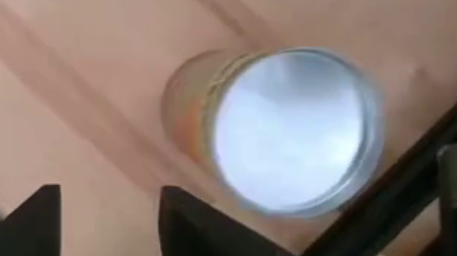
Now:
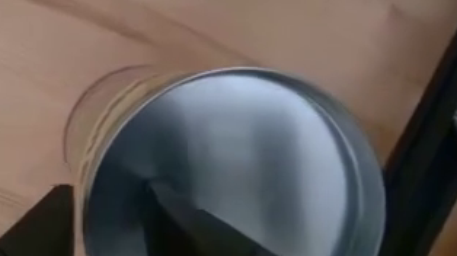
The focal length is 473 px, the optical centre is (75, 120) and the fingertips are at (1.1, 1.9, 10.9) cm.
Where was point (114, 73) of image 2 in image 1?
[216, 51]
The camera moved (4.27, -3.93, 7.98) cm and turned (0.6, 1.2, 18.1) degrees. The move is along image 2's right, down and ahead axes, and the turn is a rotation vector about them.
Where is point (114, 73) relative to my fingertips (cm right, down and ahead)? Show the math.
Same point in image 1: (216, 51)
Lens distortion: small
Corrected for the turn = (216, 51) rotated by (-0.6, -1.2, -18.1) degrees = (178, 18)
Disparity in x = 178 − 114 = 64 px
Pixels from centre = 178 − 75 = 103 px
Depth = (focal length × move right − pixels from centre × move ahead) ÷ disparity = (473 × 4.27 − 103 × 7.98) ÷ 64 = (2019.71 − 821.94) ÷ 64 = 1197.77 ÷ 64 = 18.7 cm
Right of the camera = (x − centre x) × depth ÷ focal length = (114 − 75) × 18.7 ÷ 473 = 1.5 cm
Down from the camera = (y − centre y) × depth ÷ focal length = (73 − 120) × 18.7 ÷ 473 = -1.9 cm
Offset = (right, down, depth) − fingertips = (1.5, -1.9, 18.7) − (1.1, 1.9, 10.9) = (0.4, -3.8, 7.8) cm
Would closing now pinch that exact spot? no
